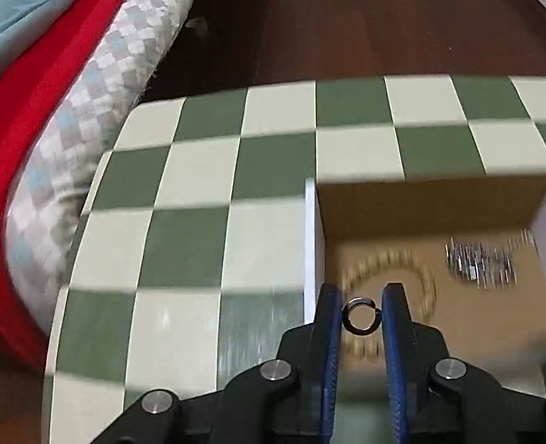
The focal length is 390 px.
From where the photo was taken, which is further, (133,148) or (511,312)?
(133,148)

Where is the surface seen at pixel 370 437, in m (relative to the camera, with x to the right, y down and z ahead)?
(0.054, 0.139, 0.215)

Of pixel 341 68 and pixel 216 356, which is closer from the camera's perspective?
pixel 216 356

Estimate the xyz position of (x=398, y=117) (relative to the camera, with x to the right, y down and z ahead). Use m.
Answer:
(0.120, -0.102, 0.354)

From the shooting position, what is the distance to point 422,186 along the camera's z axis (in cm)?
23.5

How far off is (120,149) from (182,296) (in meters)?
0.199

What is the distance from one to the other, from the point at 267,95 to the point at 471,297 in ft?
0.943

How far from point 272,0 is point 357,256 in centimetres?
151.5

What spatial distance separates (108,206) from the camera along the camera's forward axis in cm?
36.0

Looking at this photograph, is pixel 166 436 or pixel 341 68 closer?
pixel 166 436

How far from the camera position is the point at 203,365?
26.3cm

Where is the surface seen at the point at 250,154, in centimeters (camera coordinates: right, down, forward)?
(-2.2, -6.3, 36.1)

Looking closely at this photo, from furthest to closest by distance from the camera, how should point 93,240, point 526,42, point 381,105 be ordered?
1. point 526,42
2. point 381,105
3. point 93,240

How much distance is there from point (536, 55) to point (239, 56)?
105.3 cm

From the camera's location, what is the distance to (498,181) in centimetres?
22.4

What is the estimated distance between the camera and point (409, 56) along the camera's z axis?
1106mm

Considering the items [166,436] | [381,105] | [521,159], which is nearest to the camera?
[166,436]

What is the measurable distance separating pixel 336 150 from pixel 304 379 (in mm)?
290

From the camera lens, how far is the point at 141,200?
0.356 meters

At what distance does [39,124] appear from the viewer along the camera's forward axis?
1.337 feet

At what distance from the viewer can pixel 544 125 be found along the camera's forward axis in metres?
0.317

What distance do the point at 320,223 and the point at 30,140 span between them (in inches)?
14.39

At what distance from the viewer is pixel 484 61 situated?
3.431 feet
